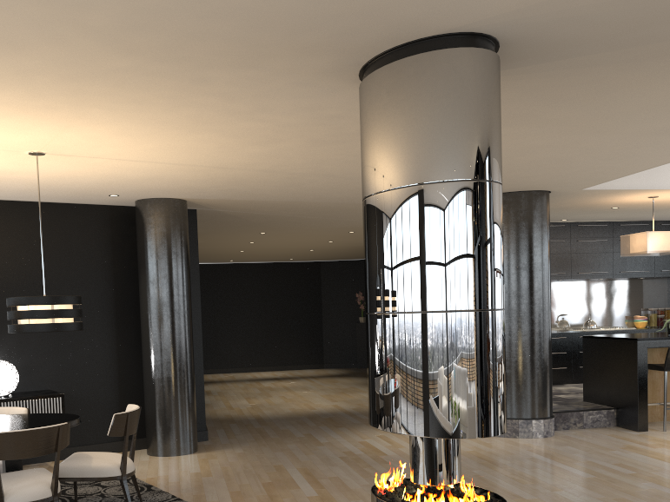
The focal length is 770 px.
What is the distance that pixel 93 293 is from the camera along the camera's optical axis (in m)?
8.29

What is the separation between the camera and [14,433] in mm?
4749

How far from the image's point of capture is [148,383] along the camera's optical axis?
26.4 feet

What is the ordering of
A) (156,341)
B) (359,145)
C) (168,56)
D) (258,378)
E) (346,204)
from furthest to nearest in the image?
(258,378) → (346,204) → (156,341) → (359,145) → (168,56)

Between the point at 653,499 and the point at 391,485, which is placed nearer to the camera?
the point at 391,485

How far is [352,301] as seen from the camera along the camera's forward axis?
19436 mm

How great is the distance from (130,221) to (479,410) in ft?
19.7

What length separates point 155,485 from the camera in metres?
6.59

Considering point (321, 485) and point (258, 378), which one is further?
point (258, 378)

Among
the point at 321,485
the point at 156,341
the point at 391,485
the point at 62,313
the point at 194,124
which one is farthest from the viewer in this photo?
the point at 156,341

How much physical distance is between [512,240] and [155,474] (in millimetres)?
4567

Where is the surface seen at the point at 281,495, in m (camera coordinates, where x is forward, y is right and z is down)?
(6.08, -0.44, 1.99)

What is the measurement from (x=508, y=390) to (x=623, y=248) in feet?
8.16

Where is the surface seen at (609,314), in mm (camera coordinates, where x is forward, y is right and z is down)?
(12835, 4564, 1068)

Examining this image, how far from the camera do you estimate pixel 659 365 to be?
888 cm

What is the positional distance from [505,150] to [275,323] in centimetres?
1342

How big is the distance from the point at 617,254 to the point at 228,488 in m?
8.11

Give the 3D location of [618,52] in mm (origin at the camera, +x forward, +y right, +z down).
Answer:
(4004, 1401, -970)

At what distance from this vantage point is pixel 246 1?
125 inches

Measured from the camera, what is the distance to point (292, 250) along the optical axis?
15.8 metres

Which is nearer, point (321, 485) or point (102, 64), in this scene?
point (102, 64)

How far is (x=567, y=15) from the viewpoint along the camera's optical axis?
347cm

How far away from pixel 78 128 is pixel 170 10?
6.87 feet
